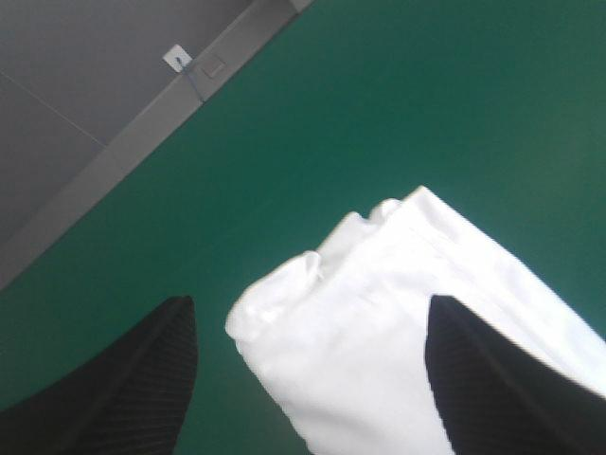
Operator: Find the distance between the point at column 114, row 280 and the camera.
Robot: 0.447 m
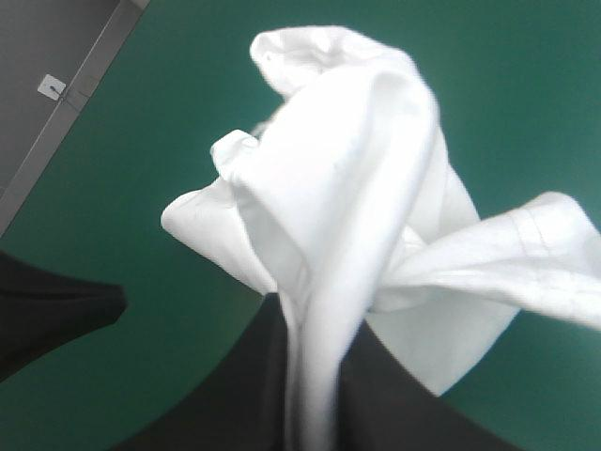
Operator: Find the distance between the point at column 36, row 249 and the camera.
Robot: 0.610 m
